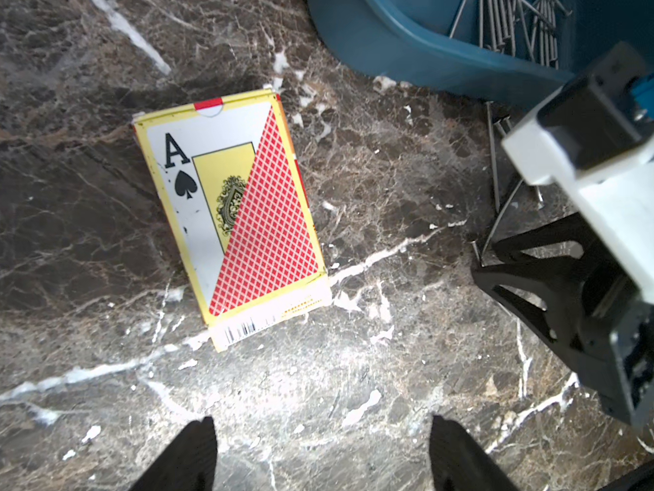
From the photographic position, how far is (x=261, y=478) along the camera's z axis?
188 millimetres

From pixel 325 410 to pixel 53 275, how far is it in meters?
0.156

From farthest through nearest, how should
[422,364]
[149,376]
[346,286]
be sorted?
[422,364], [346,286], [149,376]

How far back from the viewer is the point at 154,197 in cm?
16.0

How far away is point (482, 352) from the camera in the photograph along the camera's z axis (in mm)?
251

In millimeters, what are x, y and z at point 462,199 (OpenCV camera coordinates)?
(96, -30, 236)

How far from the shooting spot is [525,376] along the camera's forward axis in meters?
0.272

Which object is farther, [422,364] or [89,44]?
[422,364]

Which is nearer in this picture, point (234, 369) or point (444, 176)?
point (234, 369)

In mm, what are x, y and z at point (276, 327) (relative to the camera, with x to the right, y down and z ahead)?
(-29, 43, 187)

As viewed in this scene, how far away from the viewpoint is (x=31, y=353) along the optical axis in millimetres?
145

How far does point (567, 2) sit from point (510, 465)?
1.140ft

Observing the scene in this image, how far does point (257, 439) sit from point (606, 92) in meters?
0.222

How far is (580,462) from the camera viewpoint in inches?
12.08

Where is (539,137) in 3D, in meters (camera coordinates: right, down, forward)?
(0.087, -0.042, 0.138)

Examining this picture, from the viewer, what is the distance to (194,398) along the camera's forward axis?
0.565 ft

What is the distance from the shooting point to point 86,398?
0.503 feet

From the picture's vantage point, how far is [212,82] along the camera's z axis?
0.168 metres

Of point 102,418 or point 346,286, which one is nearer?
point 102,418

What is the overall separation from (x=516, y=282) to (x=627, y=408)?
7.1 centimetres

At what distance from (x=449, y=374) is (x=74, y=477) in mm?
224

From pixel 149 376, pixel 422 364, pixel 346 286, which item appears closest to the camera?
pixel 149 376

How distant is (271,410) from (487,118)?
232 mm
